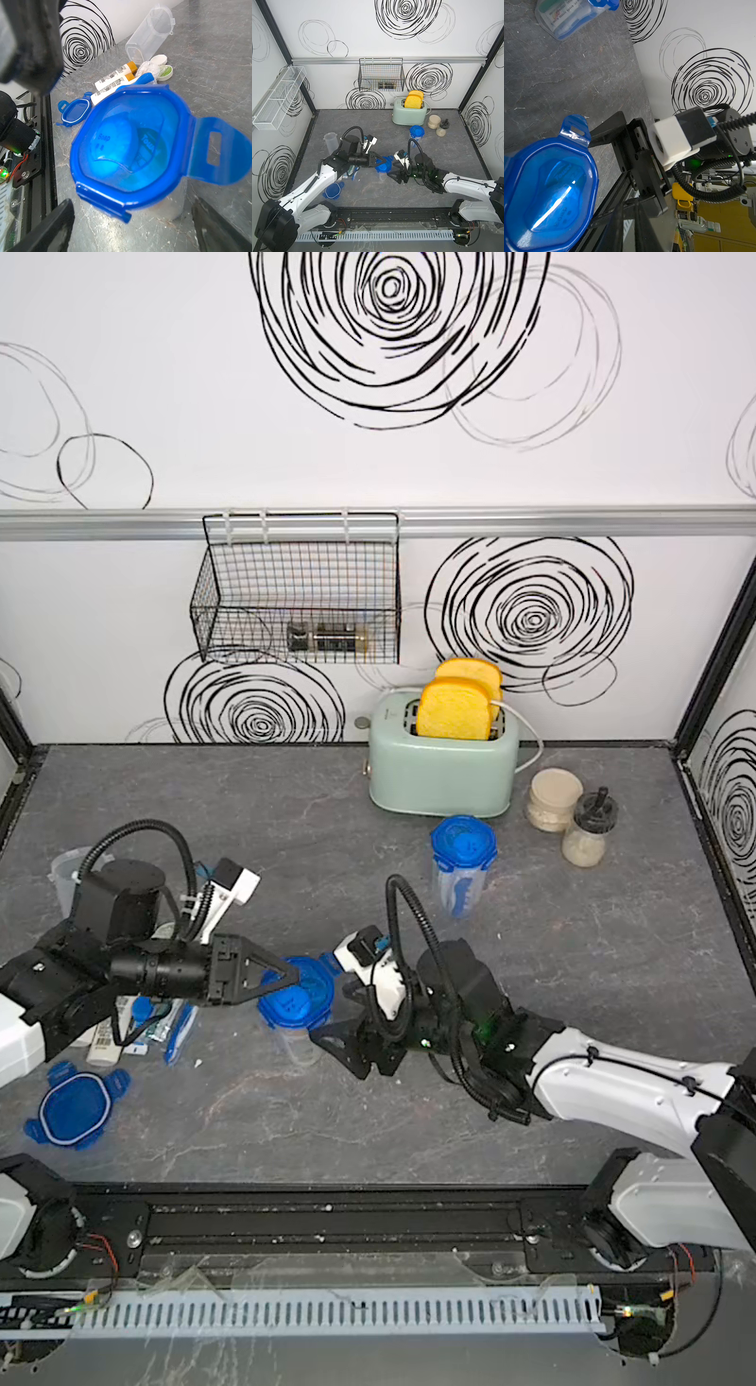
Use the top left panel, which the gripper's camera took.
How much should the end effector move right or left, up or down, and forward or back to get to the blue toothbrush seen at (143, 80)?
Answer:
Right 2.2 cm, up 3.2 cm, forward 26.4 cm
